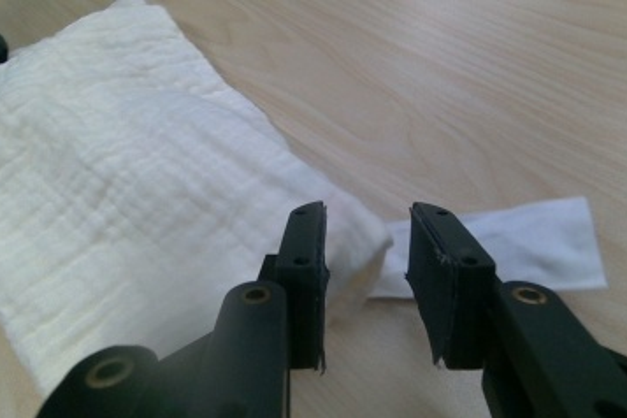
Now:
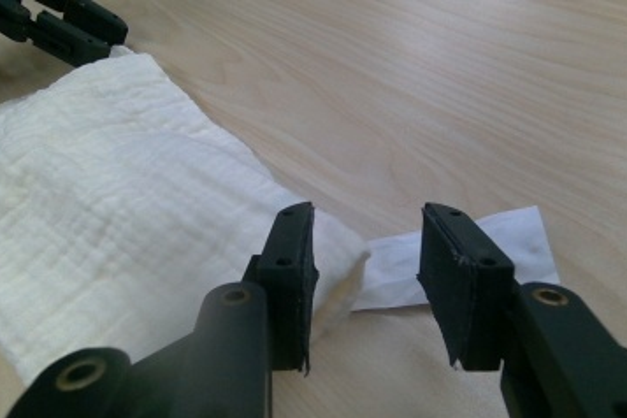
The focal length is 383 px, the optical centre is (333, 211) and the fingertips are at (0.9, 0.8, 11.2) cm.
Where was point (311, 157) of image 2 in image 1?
[325, 123]
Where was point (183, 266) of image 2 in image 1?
[188, 237]
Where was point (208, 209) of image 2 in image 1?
[217, 179]
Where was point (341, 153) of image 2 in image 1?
[357, 120]
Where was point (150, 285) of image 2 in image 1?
[151, 254]
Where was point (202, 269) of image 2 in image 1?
[209, 242]
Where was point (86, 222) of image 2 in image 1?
[86, 181]
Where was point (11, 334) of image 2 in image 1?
[1, 294]
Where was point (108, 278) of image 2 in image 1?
[106, 243]
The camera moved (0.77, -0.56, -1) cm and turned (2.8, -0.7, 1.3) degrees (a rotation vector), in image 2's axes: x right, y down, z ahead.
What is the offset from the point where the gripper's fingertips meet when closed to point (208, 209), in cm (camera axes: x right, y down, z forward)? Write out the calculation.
Match in image 1: (217, 179)
Lens distortion: small, but there's too little parallax to triangulate reliably
Depth ≈ 13.2 cm
Right of the camera = (x − centre x) × depth ÷ focal length = (208 − 333) × 13.2 ÷ 383 = -4.3 cm
Down from the camera = (y − centre y) × depth ÷ focal length = (209 − 211) × 13.2 ÷ 383 = -0.1 cm
Offset = (right, down, depth) − fingertips = (-4.3, -0.1, 13.2) − (0.9, 0.8, 11.2) = (-5.2, -0.9, 2.0) cm
Between the fingers? no
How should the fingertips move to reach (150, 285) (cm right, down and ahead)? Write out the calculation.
Match in image 1: (151, 254)
Lens distortion: small
Corrected for the turn = (151, 254) rotated by (-2.8, 0.7, -1.3) degrees = (157, 277)
Disparity in y = 277 − 285 = -8 px, too small to triangulate
Depth ≈ 13.0 cm
Right of the camera = (x − centre x) × depth ÷ focal length = (150 − 333) × 13.0 ÷ 383 = -6.2 cm
Down from the camera = (y − centre y) × depth ÷ focal length = (285 − 211) × 13.0 ÷ 383 = 2.5 cm
Offset = (right, down, depth) − fingertips = (-6.2, 2.5, 13.0) − (0.9, 0.8, 11.2) = (-7.1, 1.7, 1.8) cm
Between the fingers? no
